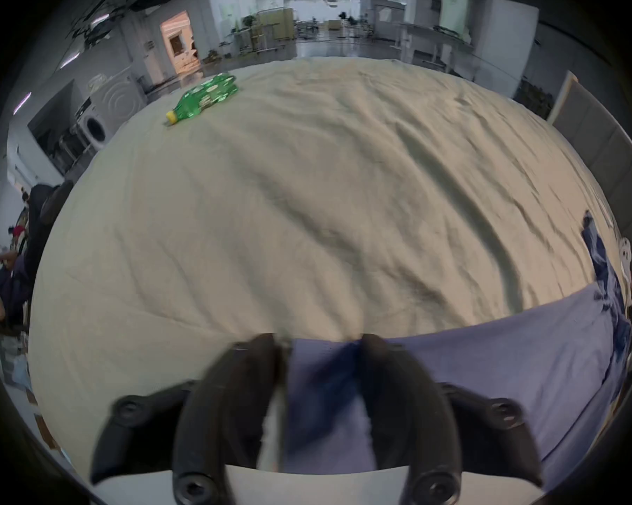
The distance from the camera to pixel (x=287, y=360) is 105 mm.
A straight line from pixel (x=227, y=290) to pixel (x=176, y=192) would be 143 mm long.
The z-distance from the camera to pixel (x=398, y=139) is 195 mm.
For pixel (x=227, y=290) versus pixel (x=176, y=192), the deeper object is pixel (x=176, y=192).
The camera is separated from pixel (x=260, y=209) by 159 mm.
The segment joining pixel (x=287, y=360) and pixel (x=305, y=280) has a length of 53 mm.
Between pixel (x=376, y=315) and pixel (x=260, y=209), the distance is 120 mm.
Pixel (x=376, y=315) has a depth from the camera of 118 mm.
